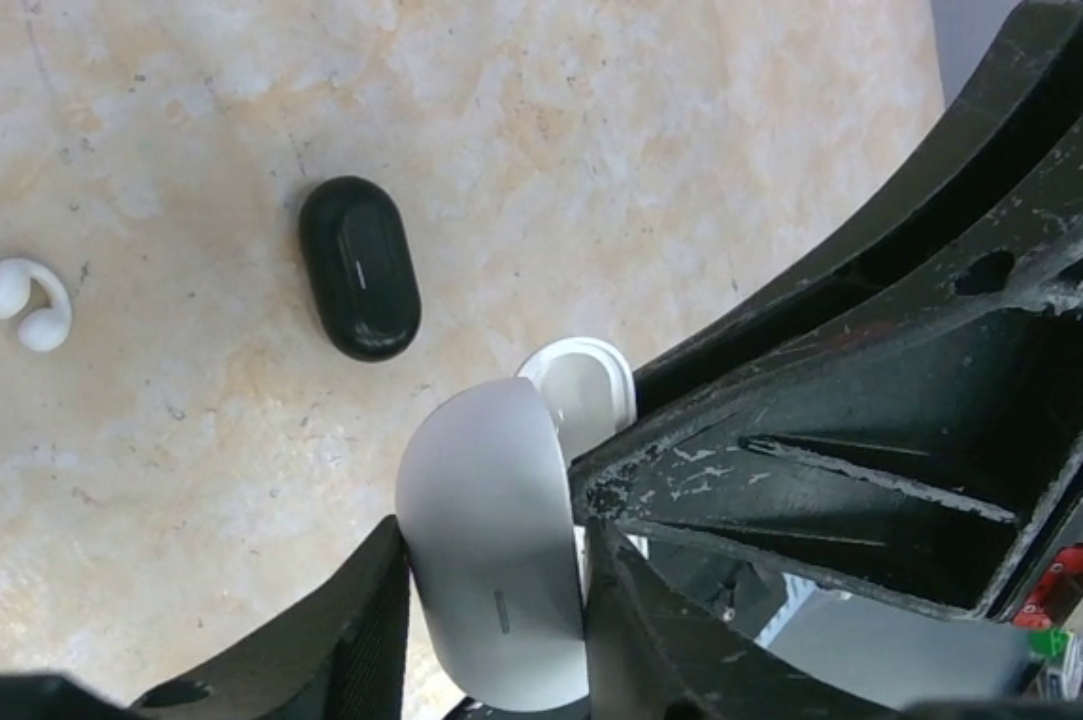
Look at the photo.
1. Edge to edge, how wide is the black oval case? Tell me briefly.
I'd estimate 0.037 m.
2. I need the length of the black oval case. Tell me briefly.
0.065 m or so.
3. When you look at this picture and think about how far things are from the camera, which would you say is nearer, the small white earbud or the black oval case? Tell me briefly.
Pretty sure it's the small white earbud.
